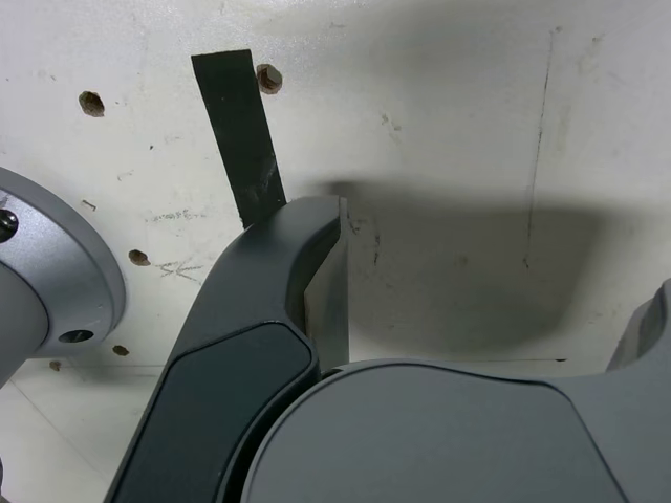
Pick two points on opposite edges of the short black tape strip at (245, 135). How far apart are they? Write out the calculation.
Actual size ≈ 2.0 cm
Endpoints: (217, 142), (269, 130)
Size in the image = √((269 − 217)² + (142 − 130)²) = 53 px
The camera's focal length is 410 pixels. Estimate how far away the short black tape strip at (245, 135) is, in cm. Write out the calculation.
Depth = focal length × actual size ÷ size in the image = 410 × 2.0 ÷ 53 = 15.5 cm
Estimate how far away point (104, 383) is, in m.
0.240
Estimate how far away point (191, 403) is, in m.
0.063
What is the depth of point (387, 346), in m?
0.203
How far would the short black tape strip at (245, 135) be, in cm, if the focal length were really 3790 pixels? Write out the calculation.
Depth = focal length × actual size ÷ size in the image = 3790 × 2.0 ÷ 53 = 143.0 cm
